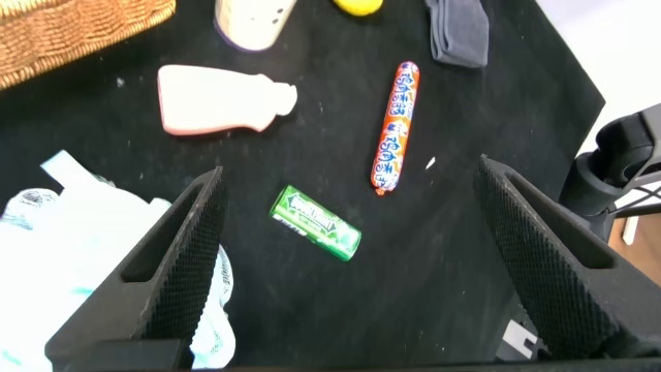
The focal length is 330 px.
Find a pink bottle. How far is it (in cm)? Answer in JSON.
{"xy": [217, 99], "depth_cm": 26.4}
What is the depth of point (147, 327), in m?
0.07
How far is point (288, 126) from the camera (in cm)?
31.6
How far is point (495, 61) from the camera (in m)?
0.51
